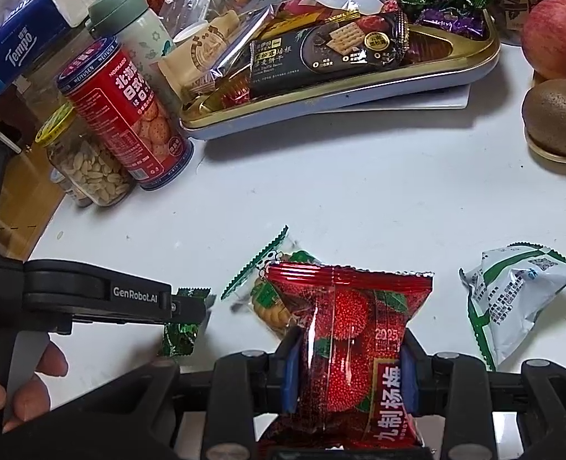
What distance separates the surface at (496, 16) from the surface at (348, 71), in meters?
Around 0.171 m.
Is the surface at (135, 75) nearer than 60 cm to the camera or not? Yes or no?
yes
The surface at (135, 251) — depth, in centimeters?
Roughly 38.1 cm from the viewpoint.
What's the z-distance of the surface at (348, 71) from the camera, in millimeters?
Roughly 295 mm.
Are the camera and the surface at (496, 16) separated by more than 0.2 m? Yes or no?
yes
